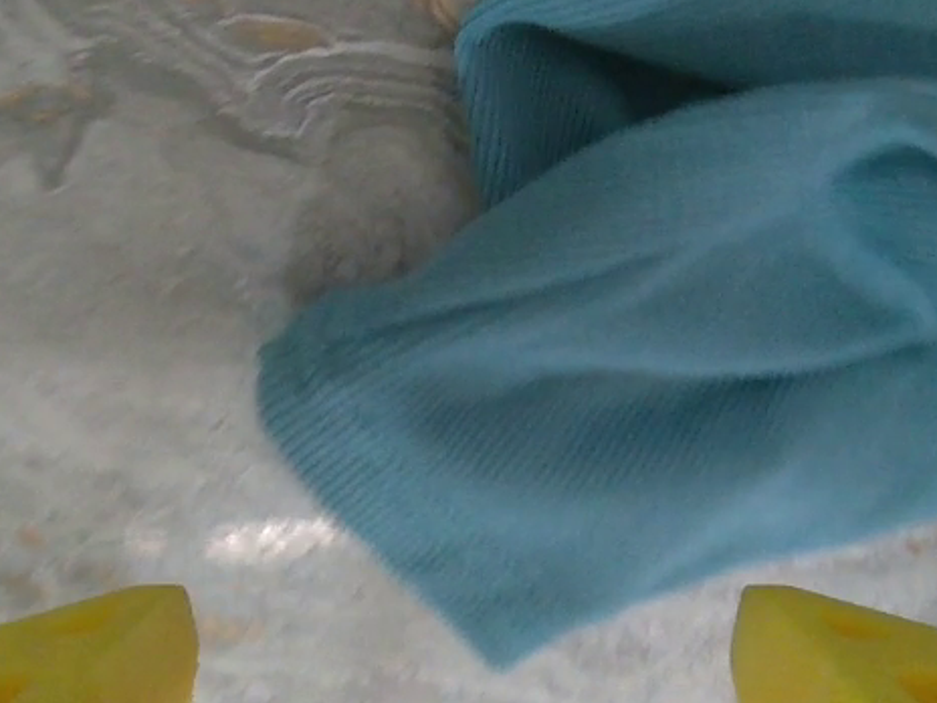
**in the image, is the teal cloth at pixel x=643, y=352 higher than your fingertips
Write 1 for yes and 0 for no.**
1.

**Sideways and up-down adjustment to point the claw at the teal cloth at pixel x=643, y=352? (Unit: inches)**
Jog 1 in to the right and 1 in up.

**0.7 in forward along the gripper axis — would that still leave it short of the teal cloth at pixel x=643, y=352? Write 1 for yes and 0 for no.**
1

